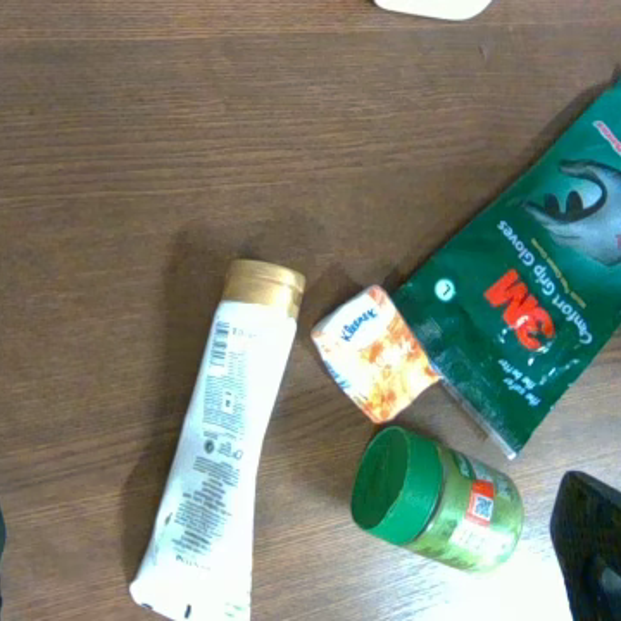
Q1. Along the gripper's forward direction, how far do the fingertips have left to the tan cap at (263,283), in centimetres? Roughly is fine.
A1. 23

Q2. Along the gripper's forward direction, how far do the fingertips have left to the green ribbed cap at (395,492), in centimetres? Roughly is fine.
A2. 17

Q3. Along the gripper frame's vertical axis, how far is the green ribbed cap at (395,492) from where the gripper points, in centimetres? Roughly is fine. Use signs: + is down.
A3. 16

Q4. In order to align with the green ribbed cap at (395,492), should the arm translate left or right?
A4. right

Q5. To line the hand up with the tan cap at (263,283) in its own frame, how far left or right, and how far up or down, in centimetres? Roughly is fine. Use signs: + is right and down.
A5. [-1, 6]

